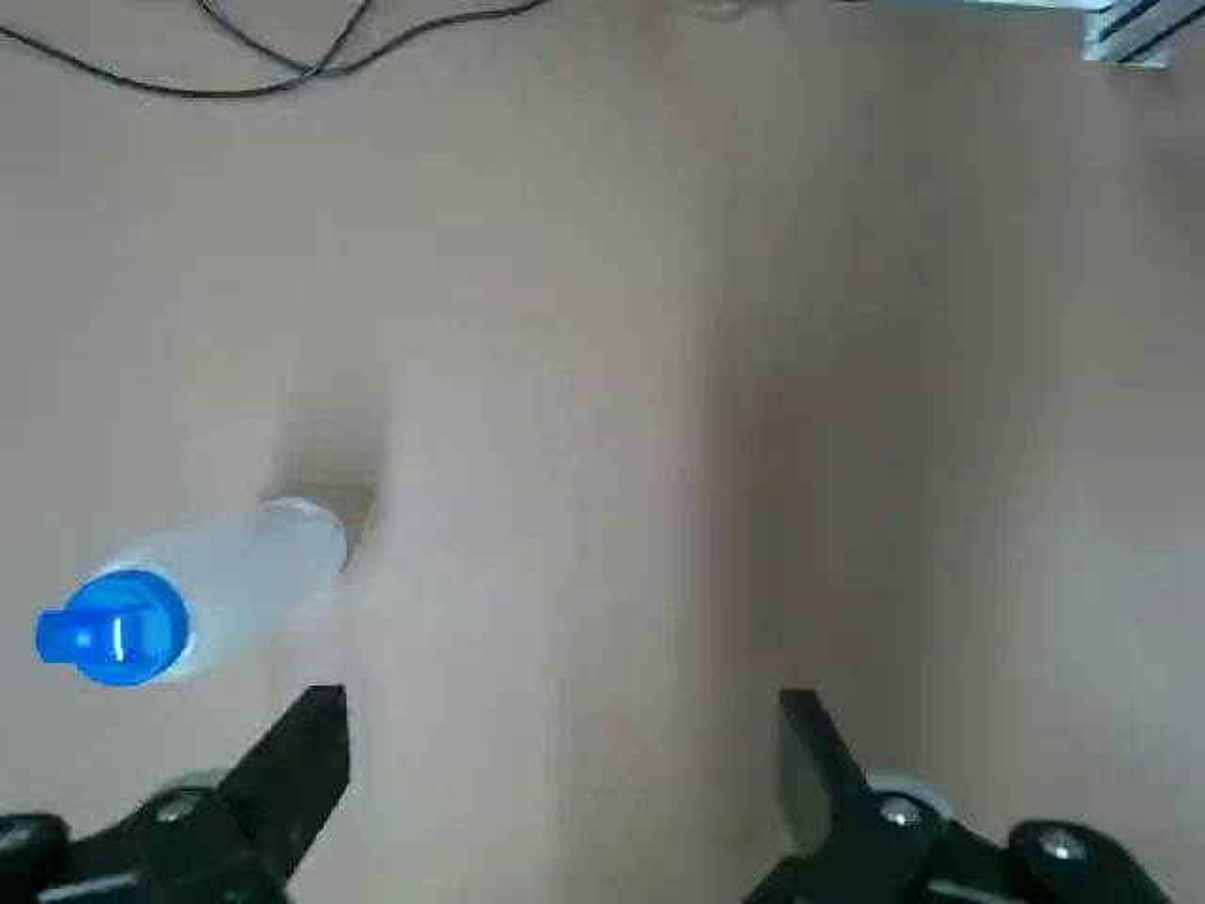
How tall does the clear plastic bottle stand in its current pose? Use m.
Roughly 0.246 metres.
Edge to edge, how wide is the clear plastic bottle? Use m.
Roughly 0.084 metres.
